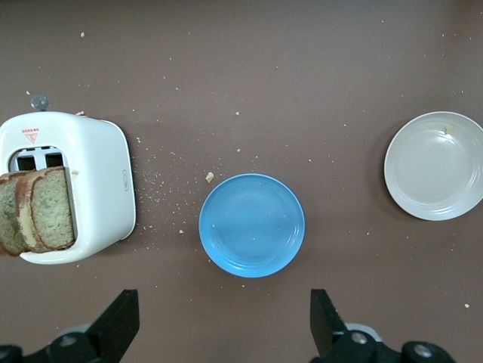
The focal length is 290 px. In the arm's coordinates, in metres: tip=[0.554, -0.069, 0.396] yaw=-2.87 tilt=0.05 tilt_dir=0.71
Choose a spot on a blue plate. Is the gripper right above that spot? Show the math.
Blue plate: at (252, 222)
Going straight down, the gripper lands at: (249, 194)
Error right in the image ≈ 0.005 m
Error up in the image ≈ -0.055 m
Image right, in the arm's axes = (cos(yaw), sin(yaw)) = (cos(-2.87), sin(-2.87)) = (-0.963, -0.268)
Image up, in the arm's axes = (-sin(yaw), cos(yaw)) = (0.268, -0.963)
Move = error right × image right + error up × image up = 0.005 × (-0.963, -0.268) + (-0.055) × (0.268, -0.963) = (-0.020, 0.052) m
Goal = tip + move = (0.554, -0.069) + (-0.020, 0.052) = (0.534, -0.017) m
Length of the move = √((-0.020)² + 0.052²) = 0.056 m
Lined up (within 0.02 m)? 0.056 ≥ 0.02, so no
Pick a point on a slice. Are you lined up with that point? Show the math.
Slice: at (42, 209)
Going straight down, the gripper lands at: (249, 194)
Error right in the image ≈ -0.256 m
Error up in the image ≈ 0.012 m, after correcting for the viewing angle (in raw pixels, the point is below the landing spot)
Image right, in the arm's axes = (cos(yaw), sin(yaw)) = (cos(-2.87), sin(-2.87)) = (-0.963, -0.268)
Image up, in the arm's axes = (-sin(yaw), cos(yaw)) = (0.268, -0.963)
Move = error right × image right + error up × image up = -0.256 × (-0.963, -0.268) + 0.012 × (0.268, -0.963) = (0.250, 0.057) m
Goal = tip + move = (0.554, -0.069) + (0.250, 0.057) = (0.804, -0.012) m
Length of the move = √(0.250² + 0.057²) = 0.256 m
Lined up (within 0.02 m)? 0.256 ≥ 0.02, so no
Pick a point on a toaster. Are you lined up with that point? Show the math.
Toaster: at (38, 140)
Going straight down, the gripper lands at: (249, 194)
Error right in the image ≈ -0.290 m
Error up in the image ≈ 0.102 m
Image right, in the arm's axes = (cos(yaw), sin(yaw)) = (cos(-2.87), sin(-2.87)) = (-0.963, -0.268)
Image up, in the arm's axes = (-sin(yaw), cos(yaw)) = (0.268, -0.963)
Move = error right × image right + error up × image up = -0.290 × (-0.963, -0.268) + 0.102 × (0.268, -0.963) = (0.307, -0.021) m
Goal = tip + move = (0.554, -0.069) + (0.307, -0.021) = (0.861, -0.090) m
Length of the move = √(0.307² + (-0.021)²) = 0.308 m
Lined up (within 0.02 m)? 0.308 ≥ 0.02, so no
